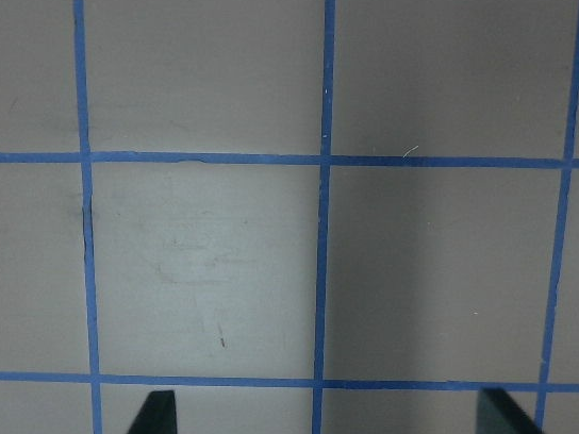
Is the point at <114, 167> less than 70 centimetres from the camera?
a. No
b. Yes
b
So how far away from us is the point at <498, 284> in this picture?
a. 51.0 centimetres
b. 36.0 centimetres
a
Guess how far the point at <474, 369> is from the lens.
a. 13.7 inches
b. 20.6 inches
b
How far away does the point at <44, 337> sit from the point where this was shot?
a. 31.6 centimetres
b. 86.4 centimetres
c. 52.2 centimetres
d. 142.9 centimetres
c
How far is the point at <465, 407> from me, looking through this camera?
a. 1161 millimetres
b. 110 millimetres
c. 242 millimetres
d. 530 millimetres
d
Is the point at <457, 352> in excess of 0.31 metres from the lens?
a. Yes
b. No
a
